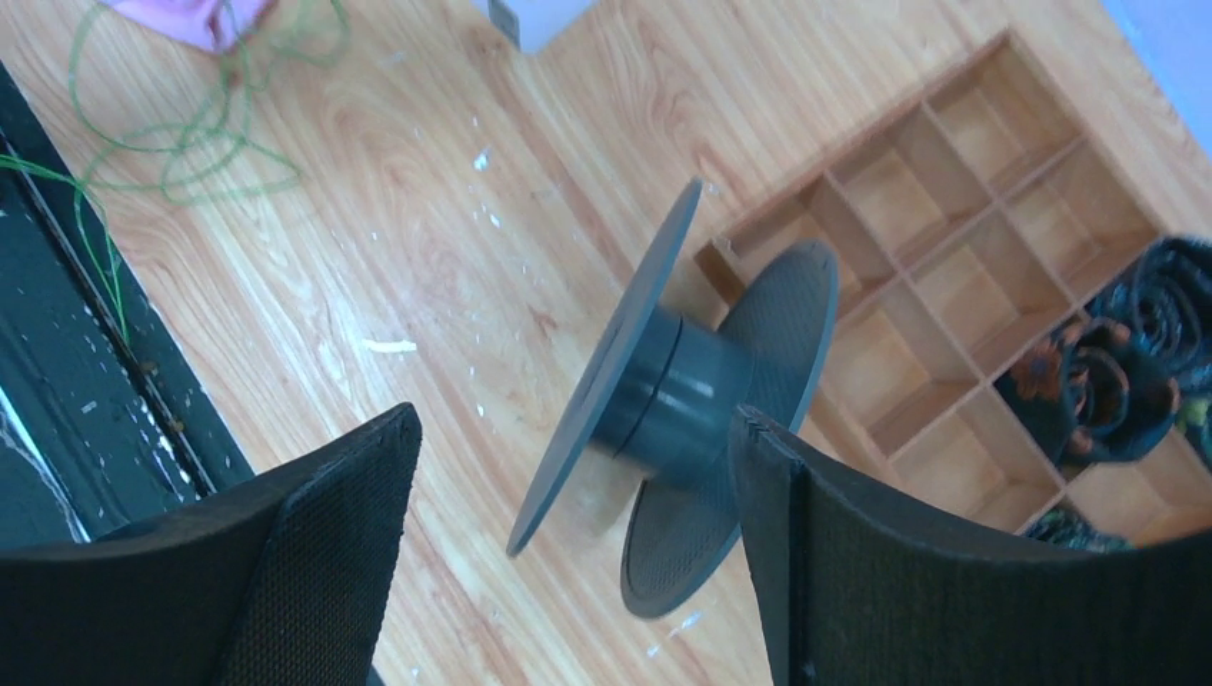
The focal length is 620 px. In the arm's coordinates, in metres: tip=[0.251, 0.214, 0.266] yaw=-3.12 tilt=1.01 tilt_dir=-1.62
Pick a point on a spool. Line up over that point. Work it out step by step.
Spool: pixel (675, 372)
Where the gripper would land: (546, 423)
Gap right in the picture ≈ 0.053 m
Gap up in the picture ≈ 0.022 m
Picture right, in the arm's axes = (cos(yaw), sin(yaw)) = (cos(-3.12), sin(-3.12)) = (-1.000, -0.022)
Picture up, in the arm's axes = (-sin(yaw), cos(yaw)) = (0.022, -1.000)
Move = gap right × picture right + gap up × picture up = 0.053 × (-1.000, -0.022) + 0.022 × (0.022, -1.000) = (-0.053, -0.023) m
Target = tip + move = (0.251, 0.214) + (-0.053, -0.023) = (0.198, 0.191) m
Distance to move = √((-0.053)² + (-0.023)²) = 0.058 m
Lined up before moving (within 0.02 m)? 0.058 ≥ 0.02, so no
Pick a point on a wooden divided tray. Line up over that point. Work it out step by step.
Wooden divided tray: pixel (982, 222)
Where the gripper would land: (546, 423)
Gap right in the picture ≈ 0.292 m
Gap up in the picture ≈ 0.136 m
Picture right, in the arm's axes = (cos(yaw), sin(yaw)) = (cos(-3.12), sin(-3.12)) = (-1.000, -0.022)
Picture up, in the arm's axes = (-sin(yaw), cos(yaw)) = (0.022, -1.000)
Move = gap right × picture right + gap up × picture up = 0.292 × (-1.000, -0.022) + 0.136 × (0.022, -1.000) = (-0.289, -0.142) m
Target = tip + move = (0.251, 0.214) + (-0.289, -0.142) = (-0.038, 0.072) m
Distance to move = √((-0.289)² + (-0.142)²) = 0.322 m
Lined up before moving (within 0.02 m)? 0.322 ≥ 0.02, so no
